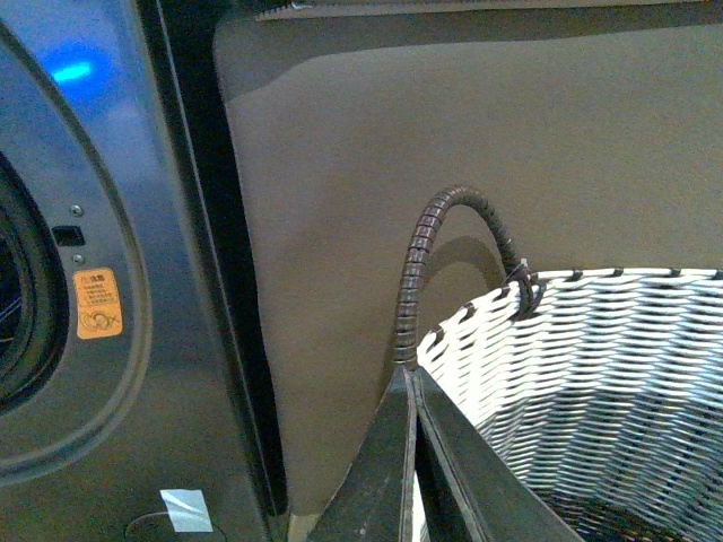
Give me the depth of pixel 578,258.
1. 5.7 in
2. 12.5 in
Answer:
2
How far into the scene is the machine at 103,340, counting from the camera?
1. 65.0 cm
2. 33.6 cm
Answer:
2
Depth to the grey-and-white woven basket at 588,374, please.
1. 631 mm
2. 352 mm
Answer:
2
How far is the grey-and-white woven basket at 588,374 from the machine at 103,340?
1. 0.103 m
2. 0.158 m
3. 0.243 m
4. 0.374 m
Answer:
4
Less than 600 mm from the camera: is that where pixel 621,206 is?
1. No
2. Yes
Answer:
2
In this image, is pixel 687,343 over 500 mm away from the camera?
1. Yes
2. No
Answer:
2
